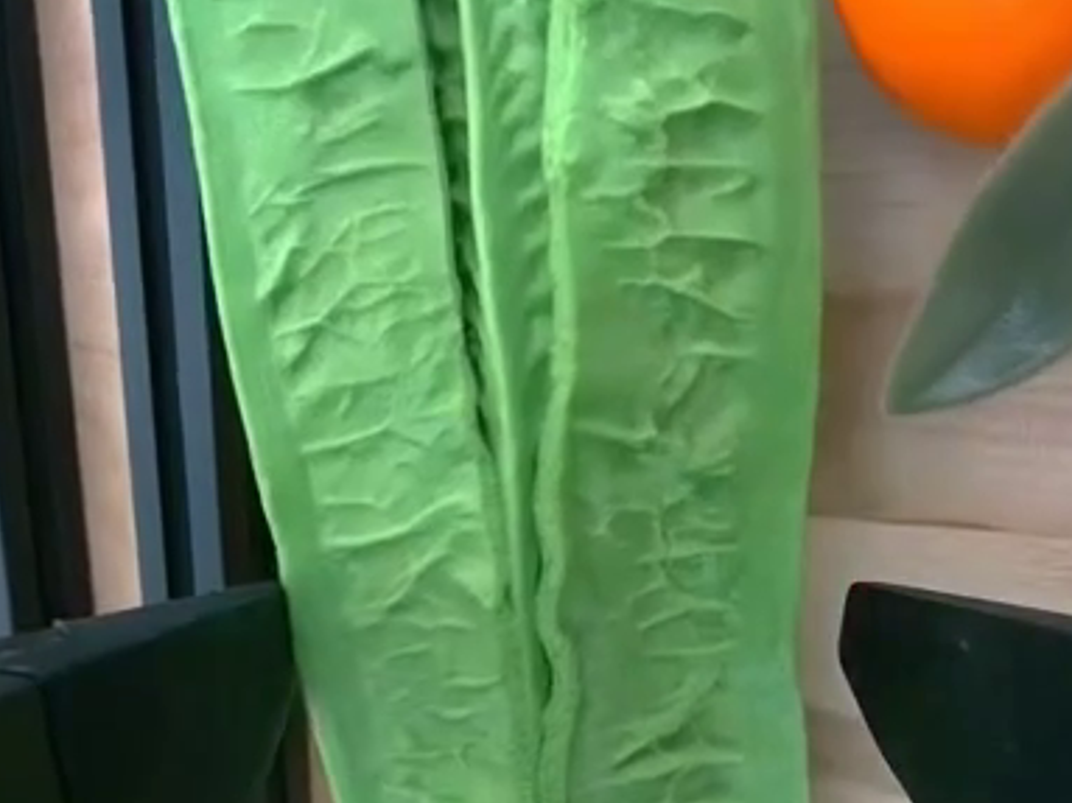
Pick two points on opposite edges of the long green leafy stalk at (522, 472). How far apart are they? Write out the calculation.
True size ≈ 5.9 cm
Opposite edges: (256, 472), (807, 472)
Size in pixels = 807 − 256 = 551 px
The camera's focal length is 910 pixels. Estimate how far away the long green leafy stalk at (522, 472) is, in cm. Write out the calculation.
Depth = focal length × true size ÷ size in pixels = 910 × 5.9 ÷ 551 = 9.7 cm
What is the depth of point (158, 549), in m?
0.174
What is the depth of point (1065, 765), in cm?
7.4
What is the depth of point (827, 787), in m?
0.131
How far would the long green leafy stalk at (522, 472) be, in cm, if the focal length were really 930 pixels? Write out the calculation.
Depth = focal length × true size ÷ size in pixels = 930 × 5.9 ÷ 551 = 10.0 cm
